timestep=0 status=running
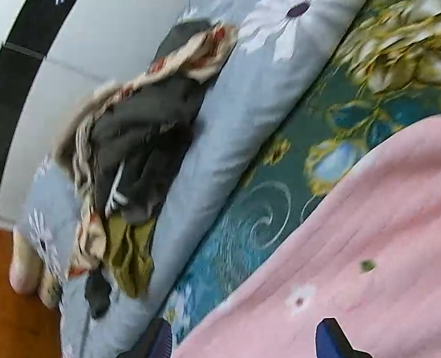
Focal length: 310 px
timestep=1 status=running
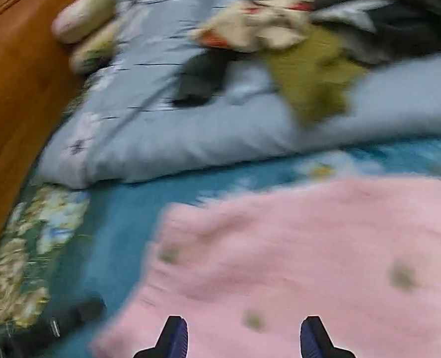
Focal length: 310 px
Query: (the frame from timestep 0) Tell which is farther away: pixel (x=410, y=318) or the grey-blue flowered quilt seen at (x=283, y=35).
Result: the grey-blue flowered quilt seen at (x=283, y=35)
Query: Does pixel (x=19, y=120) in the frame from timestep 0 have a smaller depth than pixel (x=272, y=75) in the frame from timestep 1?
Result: no
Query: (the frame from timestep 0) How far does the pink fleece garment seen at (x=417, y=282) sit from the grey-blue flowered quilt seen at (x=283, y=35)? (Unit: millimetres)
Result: 355 mm
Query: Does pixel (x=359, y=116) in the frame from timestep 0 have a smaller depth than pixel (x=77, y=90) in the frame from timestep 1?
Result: yes
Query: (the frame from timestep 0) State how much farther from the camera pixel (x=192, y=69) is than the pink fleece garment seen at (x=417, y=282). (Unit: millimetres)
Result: 381 mm
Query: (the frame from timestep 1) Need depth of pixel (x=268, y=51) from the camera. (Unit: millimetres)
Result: 383 mm
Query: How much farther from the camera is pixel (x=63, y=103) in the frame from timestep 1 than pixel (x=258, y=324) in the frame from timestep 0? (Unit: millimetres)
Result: 793 mm
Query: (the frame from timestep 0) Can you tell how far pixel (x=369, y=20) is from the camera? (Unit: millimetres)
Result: 333 mm
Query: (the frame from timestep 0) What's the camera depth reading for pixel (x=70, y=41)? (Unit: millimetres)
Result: 1398 mm
